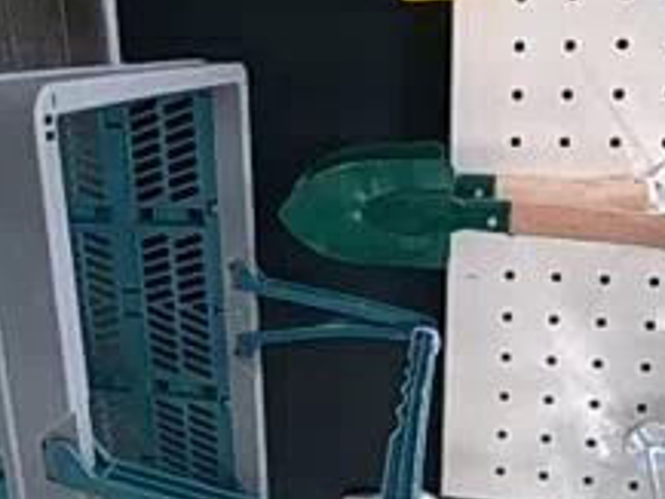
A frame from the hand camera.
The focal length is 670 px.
Q1. What's the camera depth reading for the point at column 222, row 273? [centimetres] Leave out the unit.
A1. 40.4

Q2. closer one? the point at column 399, row 130 / the point at column 209, row 304
A2. point at column 209, row 304

Q3. The point at column 402, row 283 closer than the point at column 209, row 264? Return a boolean.
A3. false

Q4. Length of the straight line joining the point at column 222, row 273 and the point at column 209, row 264? [centimetres] Leave out the unit.
A4. 0.9

Q5. What's the camera depth reading for the point at column 596, row 310? [centimetres] Leave out the unit.
A5. 43.2

